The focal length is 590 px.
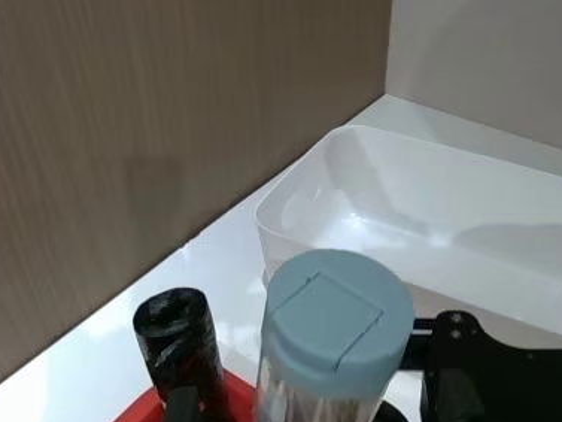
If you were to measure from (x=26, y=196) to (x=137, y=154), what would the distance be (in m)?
0.115

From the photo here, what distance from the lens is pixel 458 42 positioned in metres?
0.803

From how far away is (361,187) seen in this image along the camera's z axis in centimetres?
65.7

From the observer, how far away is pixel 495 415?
21.2 cm

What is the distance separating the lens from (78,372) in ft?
1.771

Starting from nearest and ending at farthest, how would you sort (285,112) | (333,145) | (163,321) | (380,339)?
(380,339), (163,321), (333,145), (285,112)

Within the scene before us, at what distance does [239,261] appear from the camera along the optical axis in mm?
641

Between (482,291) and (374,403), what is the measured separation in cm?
42.5

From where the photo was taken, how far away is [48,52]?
17.44 inches

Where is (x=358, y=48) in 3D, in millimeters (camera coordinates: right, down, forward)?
(107, -224, 805)

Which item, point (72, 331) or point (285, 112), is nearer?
point (72, 331)

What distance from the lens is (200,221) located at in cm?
67.6

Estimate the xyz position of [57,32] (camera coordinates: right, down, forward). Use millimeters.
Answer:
(-168, -135, 442)

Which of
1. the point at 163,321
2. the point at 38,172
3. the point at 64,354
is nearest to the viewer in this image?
the point at 163,321

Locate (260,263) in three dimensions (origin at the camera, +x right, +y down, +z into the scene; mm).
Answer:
(-22, 56, 637)

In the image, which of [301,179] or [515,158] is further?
[515,158]

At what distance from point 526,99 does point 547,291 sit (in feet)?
1.031

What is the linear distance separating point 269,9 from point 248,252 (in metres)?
0.264

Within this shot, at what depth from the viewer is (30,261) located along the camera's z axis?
1.655 feet

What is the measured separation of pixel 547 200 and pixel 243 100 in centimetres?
33.2

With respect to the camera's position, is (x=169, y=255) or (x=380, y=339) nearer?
(x=380, y=339)

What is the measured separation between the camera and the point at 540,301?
0.576 metres

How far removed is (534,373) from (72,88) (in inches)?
15.57
